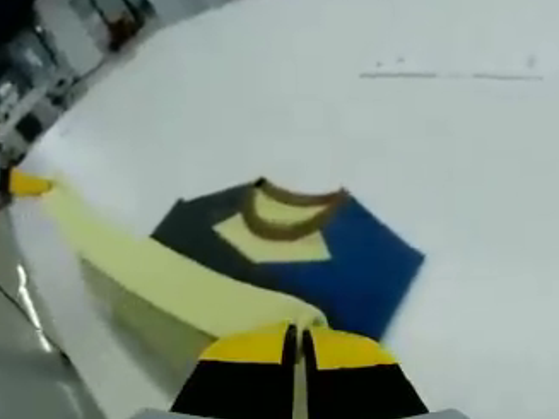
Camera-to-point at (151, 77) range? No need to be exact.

1115 mm.

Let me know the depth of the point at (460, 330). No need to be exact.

235 mm.

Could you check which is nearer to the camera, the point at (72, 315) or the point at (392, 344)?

The point at (392, 344).

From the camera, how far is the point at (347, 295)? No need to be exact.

298 mm.

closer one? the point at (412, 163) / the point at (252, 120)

The point at (412, 163).

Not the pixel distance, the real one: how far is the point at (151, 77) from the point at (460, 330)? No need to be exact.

1174 mm.

